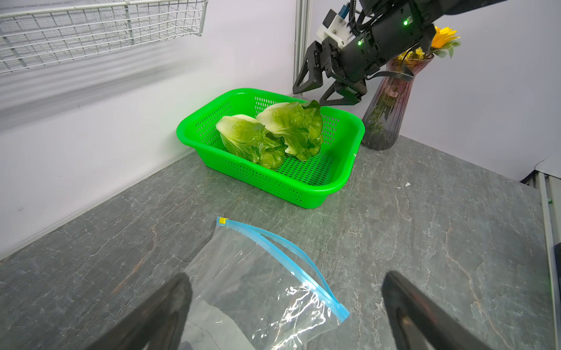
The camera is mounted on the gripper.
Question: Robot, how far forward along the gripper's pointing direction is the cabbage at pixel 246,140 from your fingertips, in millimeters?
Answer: 329mm

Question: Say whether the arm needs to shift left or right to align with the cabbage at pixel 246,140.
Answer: left

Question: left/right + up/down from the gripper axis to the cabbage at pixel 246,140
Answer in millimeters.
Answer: 75mm to the left / 40mm down

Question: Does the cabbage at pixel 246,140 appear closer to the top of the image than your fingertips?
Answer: yes

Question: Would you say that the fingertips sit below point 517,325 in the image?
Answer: no

